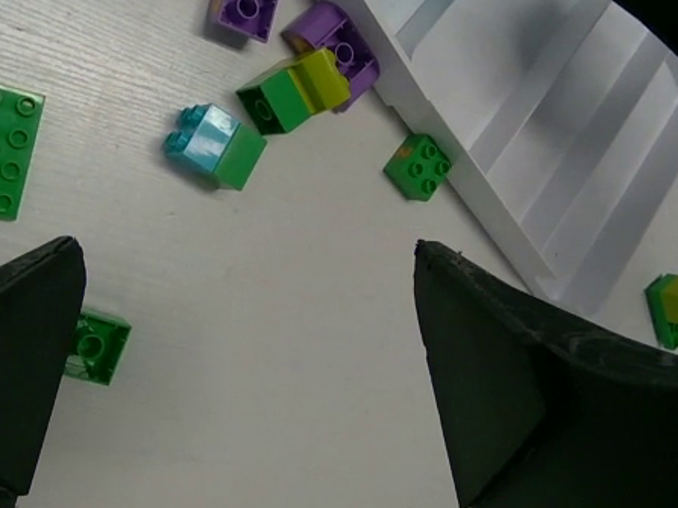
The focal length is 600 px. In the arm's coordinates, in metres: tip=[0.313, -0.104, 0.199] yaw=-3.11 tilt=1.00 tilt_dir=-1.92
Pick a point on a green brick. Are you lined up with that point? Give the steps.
Green brick: pixel (3, 116)
Spot straight below the gripper: (84, 221)
Offset right in the image ≈ -0.040 m
Offset up in the image ≈ 0.052 m
Image right, in the arm's axes = (cos(yaw), sin(yaw)) = (cos(-3.11), sin(-3.11)) = (-1.000, -0.032)
Image up, in the arm's axes = (-sin(yaw), cos(yaw)) = (0.032, -1.000)
Move = offset right × image right + offset up × image up = -0.040 × (-1.000, -0.032) + 0.052 × (0.032, -1.000) = (0.042, -0.051) m
Goal = tip + move = (0.313, -0.104) + (0.042, -0.051) = (0.355, -0.155) m
Length of the move = √(0.042² + (-0.051)²) = 0.066 m
Lined up (within 0.02 m)? 0.066 ≥ 0.02, so no
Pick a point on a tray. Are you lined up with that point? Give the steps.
Tray: pixel (568, 119)
Spot straight below the gripper: (84, 221)
Offset right in the image ≈ 0.377 m
Offset up in the image ≈ 0.074 m
Image right, in the arm's axes = (cos(yaw), sin(yaw)) = (cos(-3.11), sin(-3.11)) = (-1.000, -0.032)
Image up, in the arm's axes = (-sin(yaw), cos(yaw)) = (0.032, -1.000)
Move = offset right × image right + offset up × image up = 0.377 × (-1.000, -0.032) + 0.074 × (0.032, -1.000) = (-0.375, -0.086) m
Goal = tip + move = (0.313, -0.104) + (-0.375, -0.086) = (-0.062, -0.190) m
Length of the move = √((-0.375)² + (-0.086)²) = 0.385 m
Lined up (within 0.02 m)? 0.385 ≥ 0.02, so no
